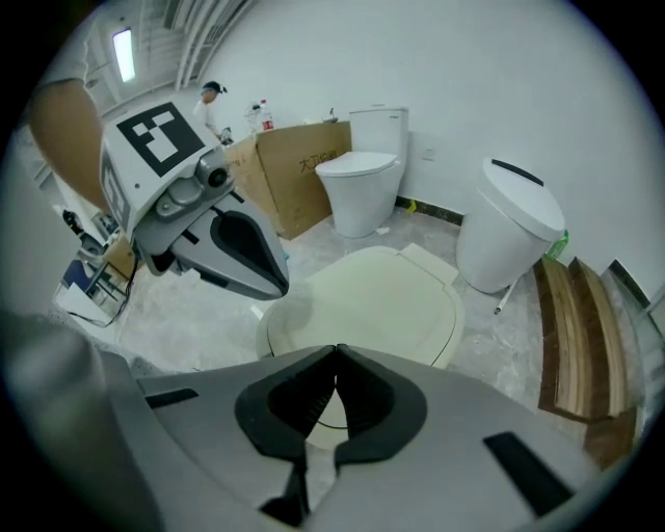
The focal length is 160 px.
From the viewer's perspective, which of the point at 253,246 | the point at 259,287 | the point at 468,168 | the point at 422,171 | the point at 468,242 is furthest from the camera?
the point at 422,171

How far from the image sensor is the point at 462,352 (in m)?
0.473

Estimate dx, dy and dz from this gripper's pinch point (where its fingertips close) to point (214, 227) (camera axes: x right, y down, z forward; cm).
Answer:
(-9.8, -8.9, 0.7)

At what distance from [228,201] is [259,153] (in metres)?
0.778

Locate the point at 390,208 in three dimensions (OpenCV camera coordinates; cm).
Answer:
(38.2, -43.0, 105.0)

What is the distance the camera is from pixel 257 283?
0.127 meters

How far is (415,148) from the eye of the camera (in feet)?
2.837

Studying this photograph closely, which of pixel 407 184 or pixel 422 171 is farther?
pixel 407 184

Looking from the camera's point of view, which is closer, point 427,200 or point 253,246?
point 253,246

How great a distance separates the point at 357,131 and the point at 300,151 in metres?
0.406

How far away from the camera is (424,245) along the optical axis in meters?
0.890

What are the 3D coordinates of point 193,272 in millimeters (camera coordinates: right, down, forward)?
(-1077, 32, 948)

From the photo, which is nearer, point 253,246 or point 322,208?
point 253,246

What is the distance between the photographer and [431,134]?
739 mm

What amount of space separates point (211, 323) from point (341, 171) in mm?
990

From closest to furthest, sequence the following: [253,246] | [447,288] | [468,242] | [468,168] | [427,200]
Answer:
1. [253,246]
2. [447,288]
3. [468,242]
4. [468,168]
5. [427,200]

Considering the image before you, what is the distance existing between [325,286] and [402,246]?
797mm

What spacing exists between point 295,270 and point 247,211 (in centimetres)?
72.7

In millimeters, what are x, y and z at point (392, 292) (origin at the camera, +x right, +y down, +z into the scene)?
(78, 34, 212)

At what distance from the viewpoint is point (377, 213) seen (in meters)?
0.939

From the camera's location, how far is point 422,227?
1021 millimetres

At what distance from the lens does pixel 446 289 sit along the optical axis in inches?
8.43

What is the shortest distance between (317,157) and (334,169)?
338 millimetres

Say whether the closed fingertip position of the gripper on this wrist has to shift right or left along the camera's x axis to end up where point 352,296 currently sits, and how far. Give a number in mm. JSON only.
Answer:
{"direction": "right", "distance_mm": 29}

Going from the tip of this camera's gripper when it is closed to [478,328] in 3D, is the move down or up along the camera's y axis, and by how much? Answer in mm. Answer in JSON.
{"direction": "down", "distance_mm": 207}

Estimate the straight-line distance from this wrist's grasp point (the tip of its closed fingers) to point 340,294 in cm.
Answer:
11.6

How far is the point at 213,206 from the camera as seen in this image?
0.116m
